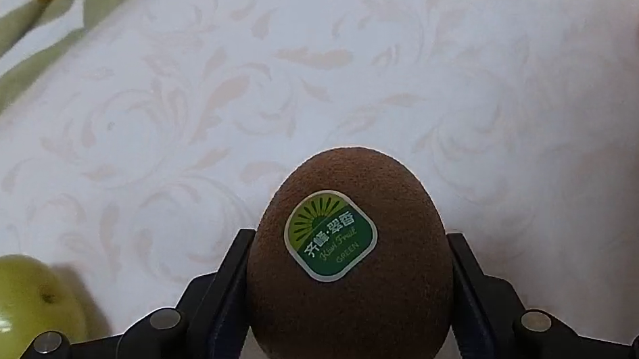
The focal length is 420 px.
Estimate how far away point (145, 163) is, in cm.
16.4
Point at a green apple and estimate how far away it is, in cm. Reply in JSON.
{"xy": [17, 316], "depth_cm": 9.4}
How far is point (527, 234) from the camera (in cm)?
15.8
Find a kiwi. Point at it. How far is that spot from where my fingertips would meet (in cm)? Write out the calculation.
Where the fingertips would meet: pixel (351, 243), depth ~ 13.1 cm
Kiwi: pixel (349, 269), depth ~ 8.2 cm
Ahead = object depth - fingertip depth = 8.2 - 13.1 = -4.9 cm
Right of the fingertips ~ 0.0 cm
Down from the fingertips ~ -0.7 cm
Straight-line distance = sqrt(ahead**2 + right**2 + down**2) = sqrt((-4.9)**2 + 0.0**2 + (-0.7)**2) = 4.9 cm
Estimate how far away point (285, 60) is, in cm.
18.8
